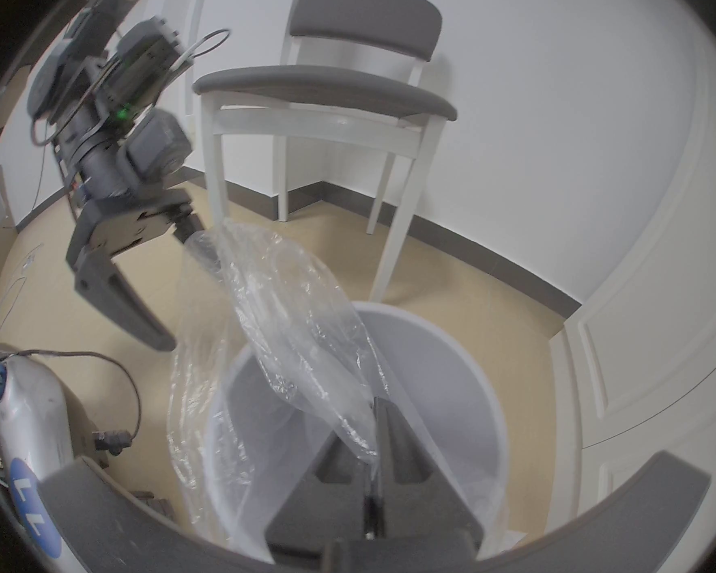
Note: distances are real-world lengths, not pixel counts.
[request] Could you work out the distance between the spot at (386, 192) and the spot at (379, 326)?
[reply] 71.0 cm
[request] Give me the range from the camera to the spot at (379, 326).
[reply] 20.1 cm
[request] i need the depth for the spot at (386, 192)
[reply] 77.7 cm
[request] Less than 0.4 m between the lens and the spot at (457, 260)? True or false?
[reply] false
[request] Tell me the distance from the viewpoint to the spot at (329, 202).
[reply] 91.5 cm
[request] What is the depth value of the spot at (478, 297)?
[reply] 63.0 cm
